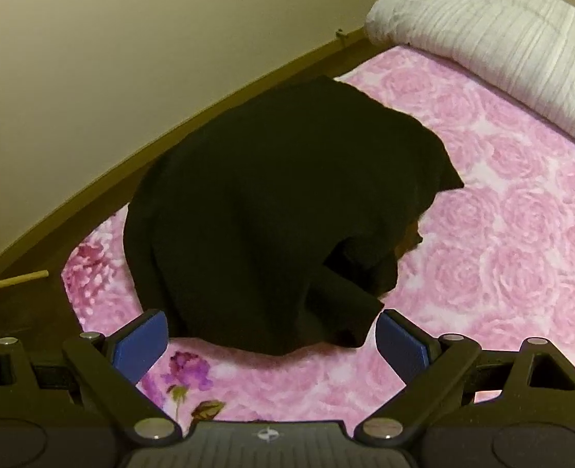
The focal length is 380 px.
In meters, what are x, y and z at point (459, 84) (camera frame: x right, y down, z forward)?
(0.330, -0.281, 0.640)

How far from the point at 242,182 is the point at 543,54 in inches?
24.32

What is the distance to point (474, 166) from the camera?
1.745ft

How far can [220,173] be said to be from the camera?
393mm

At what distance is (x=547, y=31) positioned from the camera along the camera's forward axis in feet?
1.856

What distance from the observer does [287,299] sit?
0.335 m

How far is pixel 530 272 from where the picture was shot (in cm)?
42.1

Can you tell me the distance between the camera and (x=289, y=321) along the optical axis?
1.117 feet

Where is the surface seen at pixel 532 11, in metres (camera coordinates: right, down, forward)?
(0.534, -0.473, 0.601)

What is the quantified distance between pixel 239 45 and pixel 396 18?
0.803m

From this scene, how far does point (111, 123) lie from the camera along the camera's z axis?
1241mm

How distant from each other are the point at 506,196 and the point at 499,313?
0.612 ft

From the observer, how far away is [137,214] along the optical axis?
45.4 centimetres

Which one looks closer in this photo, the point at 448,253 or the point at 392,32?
the point at 448,253

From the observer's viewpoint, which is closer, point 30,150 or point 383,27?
point 383,27

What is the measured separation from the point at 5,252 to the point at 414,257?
148.6 centimetres

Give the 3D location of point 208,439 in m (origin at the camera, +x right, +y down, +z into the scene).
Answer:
(-0.012, 0.033, 0.055)

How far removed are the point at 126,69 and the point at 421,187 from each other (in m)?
1.108

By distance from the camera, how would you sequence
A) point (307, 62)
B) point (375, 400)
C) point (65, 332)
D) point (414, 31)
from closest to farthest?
point (375, 400) < point (414, 31) < point (65, 332) < point (307, 62)

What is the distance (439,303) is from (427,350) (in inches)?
14.17

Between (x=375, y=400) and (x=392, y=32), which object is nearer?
(x=375, y=400)

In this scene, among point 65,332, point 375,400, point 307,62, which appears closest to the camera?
point 375,400

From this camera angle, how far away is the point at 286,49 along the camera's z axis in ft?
4.933
